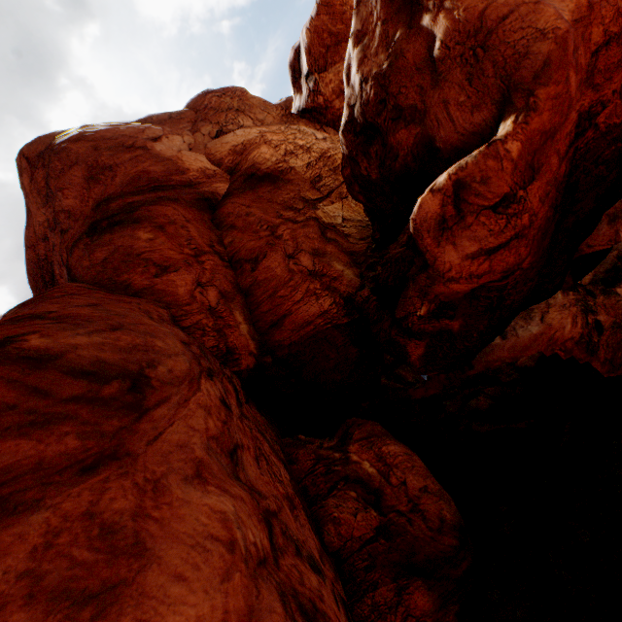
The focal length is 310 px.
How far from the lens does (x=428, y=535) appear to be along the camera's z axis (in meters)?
10.9

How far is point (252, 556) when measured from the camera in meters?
7.23

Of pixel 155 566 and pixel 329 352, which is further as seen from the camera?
pixel 329 352

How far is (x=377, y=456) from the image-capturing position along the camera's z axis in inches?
507

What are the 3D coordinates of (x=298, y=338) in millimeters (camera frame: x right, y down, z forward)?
(-629, 1435, 16109)

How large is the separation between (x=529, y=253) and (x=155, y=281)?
1447cm

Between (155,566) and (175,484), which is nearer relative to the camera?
(155,566)

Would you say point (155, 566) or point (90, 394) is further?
point (90, 394)

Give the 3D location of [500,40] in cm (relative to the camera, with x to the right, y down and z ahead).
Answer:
(445, -637, 732)

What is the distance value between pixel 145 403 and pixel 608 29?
15612 mm

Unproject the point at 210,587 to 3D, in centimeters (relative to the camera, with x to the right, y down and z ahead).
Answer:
(-198, 544, 612)

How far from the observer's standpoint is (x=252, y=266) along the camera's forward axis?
1608 centimetres

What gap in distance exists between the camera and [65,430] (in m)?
7.50

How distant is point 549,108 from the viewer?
7.26m

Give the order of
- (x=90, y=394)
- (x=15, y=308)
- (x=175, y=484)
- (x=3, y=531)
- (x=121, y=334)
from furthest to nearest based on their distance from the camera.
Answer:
1. (x=15, y=308)
2. (x=121, y=334)
3. (x=90, y=394)
4. (x=175, y=484)
5. (x=3, y=531)

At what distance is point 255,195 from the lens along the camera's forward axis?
17156mm

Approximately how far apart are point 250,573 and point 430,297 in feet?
29.1

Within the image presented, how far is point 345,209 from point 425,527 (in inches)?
624

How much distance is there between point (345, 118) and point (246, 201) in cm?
681

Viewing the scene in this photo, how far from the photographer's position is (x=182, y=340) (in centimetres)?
1164

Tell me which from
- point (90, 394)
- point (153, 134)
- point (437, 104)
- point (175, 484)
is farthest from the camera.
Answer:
point (153, 134)

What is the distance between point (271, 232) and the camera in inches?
643

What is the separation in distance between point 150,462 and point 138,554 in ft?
6.88
